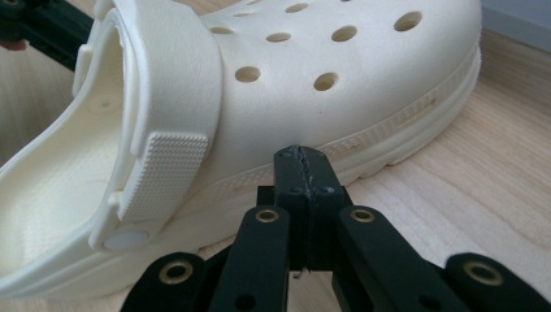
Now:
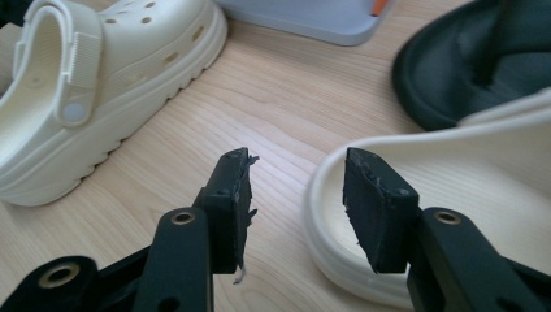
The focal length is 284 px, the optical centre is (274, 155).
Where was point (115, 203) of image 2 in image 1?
out of view
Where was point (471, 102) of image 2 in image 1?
out of view
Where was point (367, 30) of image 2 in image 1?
out of view
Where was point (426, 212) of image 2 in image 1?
on the gripper
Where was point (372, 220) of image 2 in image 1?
on the gripper
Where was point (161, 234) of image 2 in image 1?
on the gripper
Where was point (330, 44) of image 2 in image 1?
out of view
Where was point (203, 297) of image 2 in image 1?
on the gripper
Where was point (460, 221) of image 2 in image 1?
on the gripper
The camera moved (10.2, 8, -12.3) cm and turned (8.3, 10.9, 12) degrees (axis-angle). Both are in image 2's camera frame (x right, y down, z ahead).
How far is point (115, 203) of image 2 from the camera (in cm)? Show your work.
Same point in image 1: out of view, so can't triangulate
Estimated depth ~ 23.0 cm
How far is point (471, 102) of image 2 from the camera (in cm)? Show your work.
Same point in image 1: out of view, so can't triangulate
Estimated depth ~ 18.7 cm
